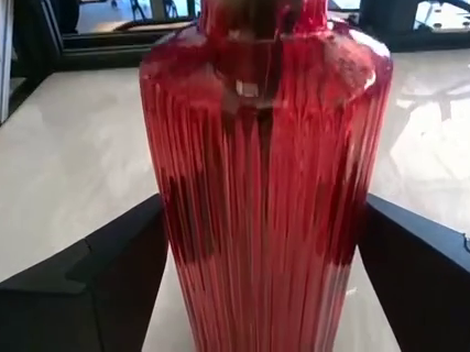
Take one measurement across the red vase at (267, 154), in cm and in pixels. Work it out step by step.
Real size ~ 4.9 cm
Edges: (151, 154), (374, 154)
Size in pixels = 374 - 151 = 223 px
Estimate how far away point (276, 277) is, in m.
0.08
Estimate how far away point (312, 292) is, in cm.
8.9
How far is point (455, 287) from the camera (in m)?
0.07
